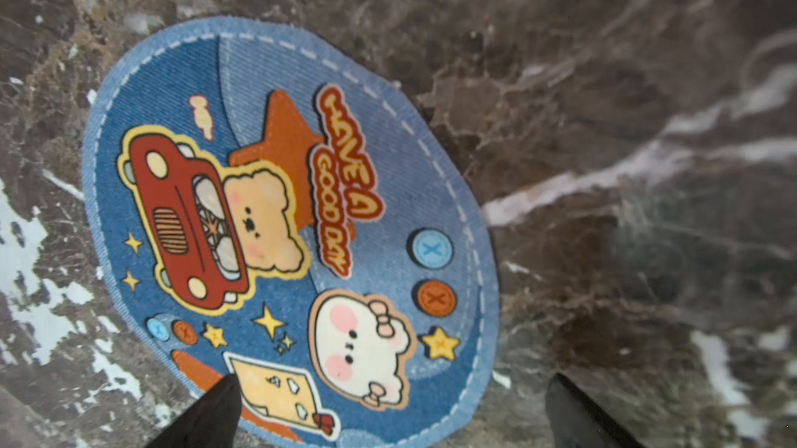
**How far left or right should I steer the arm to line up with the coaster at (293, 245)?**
About 4.1 centimeters to the left, I think.

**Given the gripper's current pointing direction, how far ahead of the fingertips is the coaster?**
Still 3.2 centimeters.

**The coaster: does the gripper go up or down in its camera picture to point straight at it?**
Shift up.

